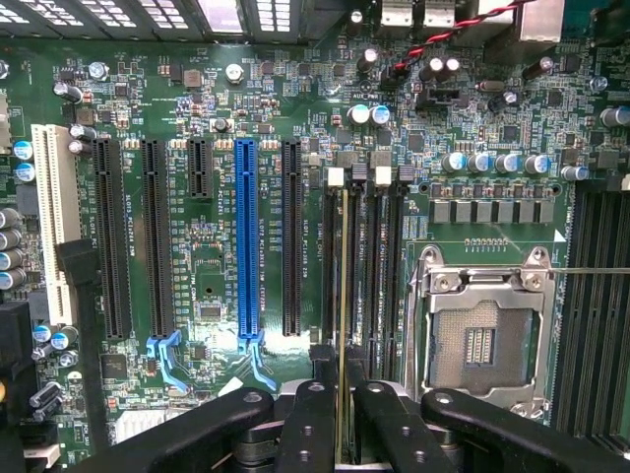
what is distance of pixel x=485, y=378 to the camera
20.1 centimeters
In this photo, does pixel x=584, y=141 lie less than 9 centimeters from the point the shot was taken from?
No
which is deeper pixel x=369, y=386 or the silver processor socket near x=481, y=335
The silver processor socket near x=481, y=335
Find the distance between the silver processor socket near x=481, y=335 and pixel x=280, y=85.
15.9 centimeters
